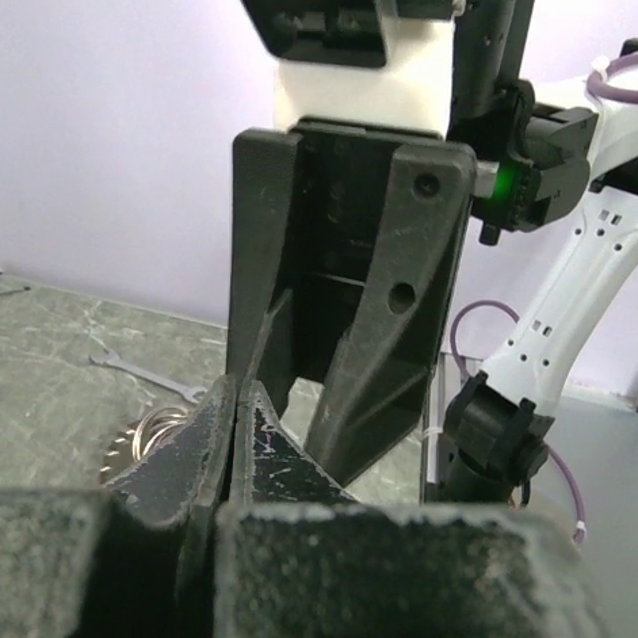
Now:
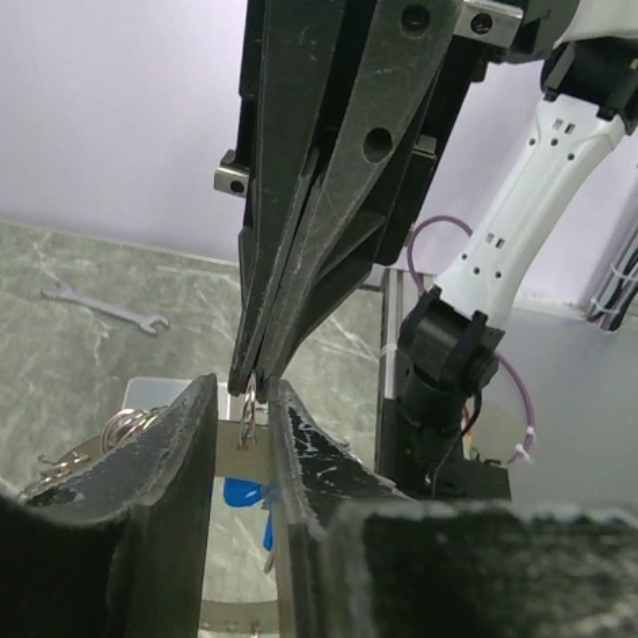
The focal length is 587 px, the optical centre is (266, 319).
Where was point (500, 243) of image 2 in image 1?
[547, 330]
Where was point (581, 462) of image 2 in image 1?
[637, 563]
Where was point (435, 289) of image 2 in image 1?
[481, 374]
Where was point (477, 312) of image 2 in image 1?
[525, 399]
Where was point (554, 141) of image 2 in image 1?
[601, 231]
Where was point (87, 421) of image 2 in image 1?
hidden
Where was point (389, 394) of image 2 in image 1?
[431, 479]
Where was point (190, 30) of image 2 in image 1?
[247, 119]
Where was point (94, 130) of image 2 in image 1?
[150, 207]
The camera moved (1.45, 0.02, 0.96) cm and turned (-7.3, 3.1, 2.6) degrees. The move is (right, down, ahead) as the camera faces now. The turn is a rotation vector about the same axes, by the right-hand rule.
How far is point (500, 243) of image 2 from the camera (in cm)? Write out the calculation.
In image 1: (547, 330)
Lens distortion: small
Corrected for the turn = (547, 330) rotated by (7.3, -3.1, -2.6) degrees = (509, 244)
Parallax in x = 509 - 500 = 9 px, too small to triangulate
Depth ≈ 50.0 cm
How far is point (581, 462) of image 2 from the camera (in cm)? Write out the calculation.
In image 1: (637, 563)
Lens distortion: small
Corrected for the turn = (637, 563) rotated by (7.3, -3.1, -2.6) degrees = (588, 458)
Parallax in x = 588 - 581 = 7 px, too small to triangulate
Depth ≈ 59.2 cm
